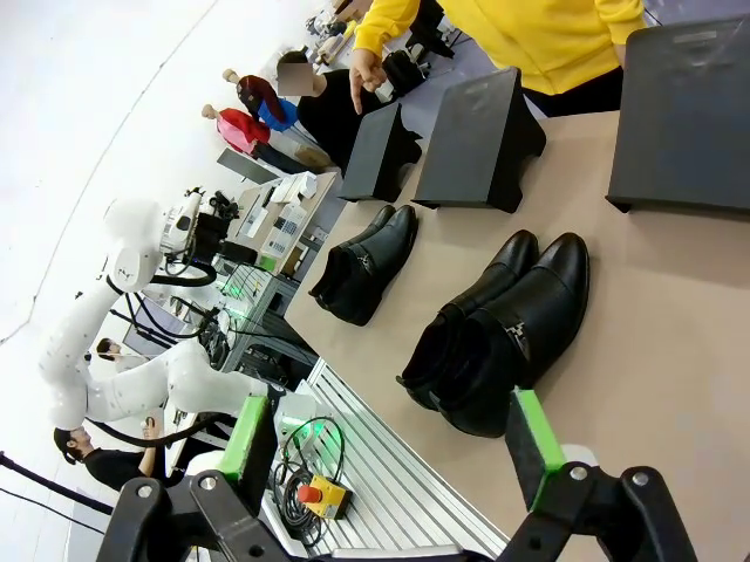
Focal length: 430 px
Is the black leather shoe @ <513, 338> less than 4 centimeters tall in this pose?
no
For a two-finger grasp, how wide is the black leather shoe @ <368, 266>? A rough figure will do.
11 centimeters
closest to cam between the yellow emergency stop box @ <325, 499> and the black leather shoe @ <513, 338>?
the black leather shoe
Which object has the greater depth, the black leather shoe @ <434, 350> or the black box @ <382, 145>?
the black box
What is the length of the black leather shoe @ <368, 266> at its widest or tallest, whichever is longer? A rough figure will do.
27 centimeters
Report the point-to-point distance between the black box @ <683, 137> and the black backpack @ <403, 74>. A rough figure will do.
368 centimeters
